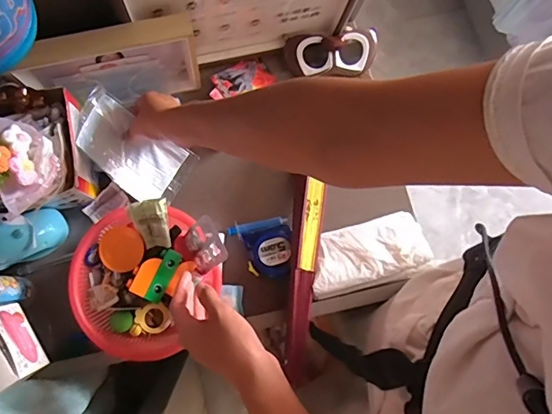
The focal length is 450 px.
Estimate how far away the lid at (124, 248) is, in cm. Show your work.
Opposite edges: (120, 224), (120, 274)
Physical span ≈ 6.2 cm
Span in the image = 274 − 224 = 50 px
Depth = focal length × physical span ÷ span in the image = 450 × 6.2 ÷ 50 = 55.8 cm
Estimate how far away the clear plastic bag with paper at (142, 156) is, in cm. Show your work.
Opposite edges: (81, 111), (174, 180)
Physical span ≈ 15.3 cm
Span in the image = √((174 − 81)² + (180 − 111)²) = 116 px
Depth = focal length × physical span ÷ span in the image = 450 × 15.3 ÷ 116 = 59.4 cm
